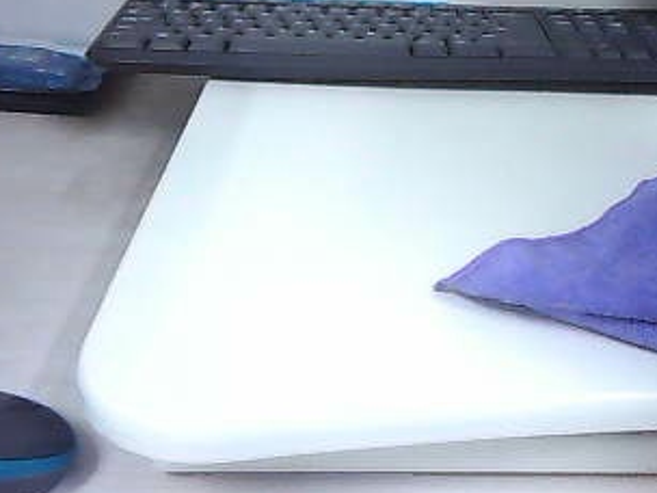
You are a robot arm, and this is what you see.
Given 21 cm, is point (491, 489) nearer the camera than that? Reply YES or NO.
NO

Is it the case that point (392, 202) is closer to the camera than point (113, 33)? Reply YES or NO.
YES

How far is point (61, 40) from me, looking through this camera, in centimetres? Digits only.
78.2

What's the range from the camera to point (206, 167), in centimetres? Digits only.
51.4

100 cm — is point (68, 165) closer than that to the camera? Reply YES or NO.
YES

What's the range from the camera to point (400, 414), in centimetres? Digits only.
34.9

